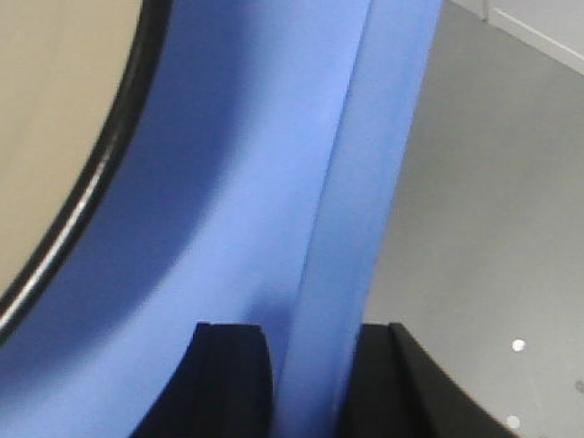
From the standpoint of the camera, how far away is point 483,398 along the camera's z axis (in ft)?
3.355

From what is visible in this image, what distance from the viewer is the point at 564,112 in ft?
3.548

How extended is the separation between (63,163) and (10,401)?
6.8 centimetres

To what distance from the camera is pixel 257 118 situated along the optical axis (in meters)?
0.159

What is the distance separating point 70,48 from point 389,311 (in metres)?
1.026

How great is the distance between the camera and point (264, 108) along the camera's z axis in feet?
0.521

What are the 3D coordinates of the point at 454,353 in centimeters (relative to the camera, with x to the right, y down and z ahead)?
(28.2, 23.4, 105.9)

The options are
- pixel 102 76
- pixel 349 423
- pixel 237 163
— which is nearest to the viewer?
pixel 349 423

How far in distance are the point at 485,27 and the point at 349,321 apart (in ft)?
3.896

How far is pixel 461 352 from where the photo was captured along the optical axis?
1054mm

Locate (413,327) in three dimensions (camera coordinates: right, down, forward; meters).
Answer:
(0.218, 0.195, 1.090)

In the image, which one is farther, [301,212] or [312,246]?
[301,212]

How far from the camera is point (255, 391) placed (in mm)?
88

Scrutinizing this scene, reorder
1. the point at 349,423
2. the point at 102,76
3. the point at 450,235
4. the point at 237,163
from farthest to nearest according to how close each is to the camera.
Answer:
1. the point at 450,235
2. the point at 237,163
3. the point at 102,76
4. the point at 349,423

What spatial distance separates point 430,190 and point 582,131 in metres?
0.277

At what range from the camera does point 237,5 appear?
0.167 m

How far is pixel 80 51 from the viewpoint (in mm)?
133

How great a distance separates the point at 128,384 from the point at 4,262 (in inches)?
1.92

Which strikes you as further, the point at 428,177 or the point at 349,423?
the point at 428,177

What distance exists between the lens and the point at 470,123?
1.127m

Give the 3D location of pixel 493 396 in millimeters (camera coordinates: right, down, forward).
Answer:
(337, 297, 1024)

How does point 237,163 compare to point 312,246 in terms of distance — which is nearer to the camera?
point 312,246

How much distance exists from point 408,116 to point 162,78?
0.102 metres
